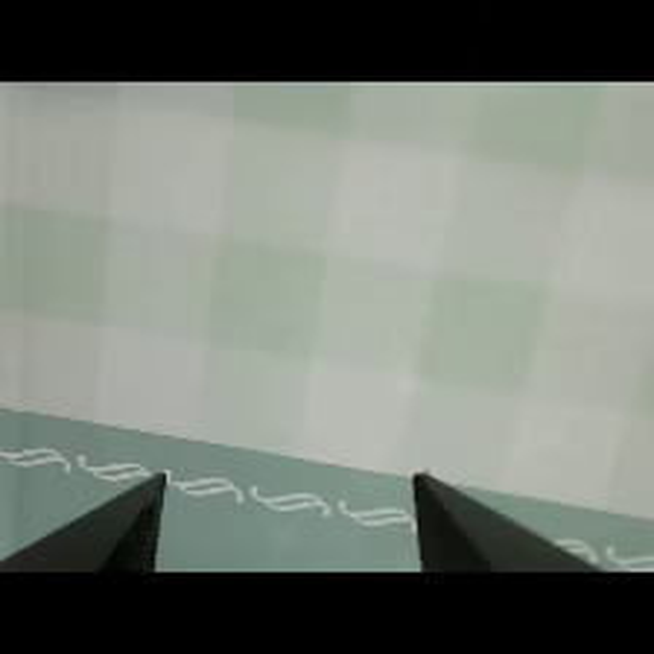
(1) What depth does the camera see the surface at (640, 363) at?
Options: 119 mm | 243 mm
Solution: 243 mm
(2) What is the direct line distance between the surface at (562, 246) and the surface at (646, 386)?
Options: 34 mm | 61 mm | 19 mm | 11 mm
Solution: 61 mm
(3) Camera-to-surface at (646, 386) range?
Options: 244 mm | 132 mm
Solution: 244 mm
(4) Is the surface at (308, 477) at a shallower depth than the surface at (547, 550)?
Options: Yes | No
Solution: No
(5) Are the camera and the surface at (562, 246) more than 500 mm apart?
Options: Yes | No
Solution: No
